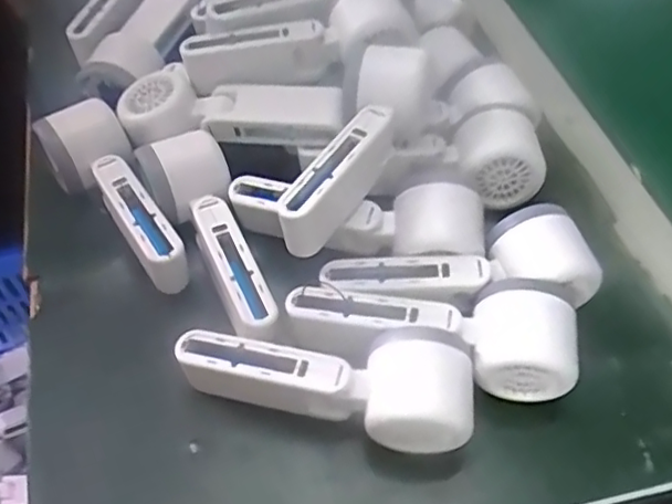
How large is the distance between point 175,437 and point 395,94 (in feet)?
0.844

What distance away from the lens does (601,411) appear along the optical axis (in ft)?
1.304

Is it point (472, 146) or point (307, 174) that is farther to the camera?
point (472, 146)

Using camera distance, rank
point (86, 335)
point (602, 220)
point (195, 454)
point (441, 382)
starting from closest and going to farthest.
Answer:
point (441, 382)
point (195, 454)
point (86, 335)
point (602, 220)

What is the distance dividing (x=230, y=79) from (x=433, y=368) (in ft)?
0.846

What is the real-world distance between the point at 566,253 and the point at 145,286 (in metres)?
0.269

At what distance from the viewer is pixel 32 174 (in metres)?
0.474

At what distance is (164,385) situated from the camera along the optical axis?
407 mm

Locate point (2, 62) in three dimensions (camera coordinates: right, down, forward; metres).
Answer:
(-0.256, -0.145, 0.513)

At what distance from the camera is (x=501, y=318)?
0.381 m

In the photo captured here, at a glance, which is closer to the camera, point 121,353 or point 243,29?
point 121,353

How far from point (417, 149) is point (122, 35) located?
25.3 cm

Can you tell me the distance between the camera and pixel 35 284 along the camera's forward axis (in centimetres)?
44.6

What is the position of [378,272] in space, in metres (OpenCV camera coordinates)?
(0.026, 0.013, 0.412)

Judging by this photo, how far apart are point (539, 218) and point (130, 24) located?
0.354 meters

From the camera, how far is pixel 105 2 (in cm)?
54.0

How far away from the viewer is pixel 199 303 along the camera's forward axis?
439mm

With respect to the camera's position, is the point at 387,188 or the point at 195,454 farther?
the point at 387,188

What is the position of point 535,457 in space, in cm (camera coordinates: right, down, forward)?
(11.1, 11.4, 37.6)

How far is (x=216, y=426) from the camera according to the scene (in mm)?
395

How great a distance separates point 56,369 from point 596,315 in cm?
33.9

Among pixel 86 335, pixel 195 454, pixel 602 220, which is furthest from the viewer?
pixel 602 220

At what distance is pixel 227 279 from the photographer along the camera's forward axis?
0.404 m
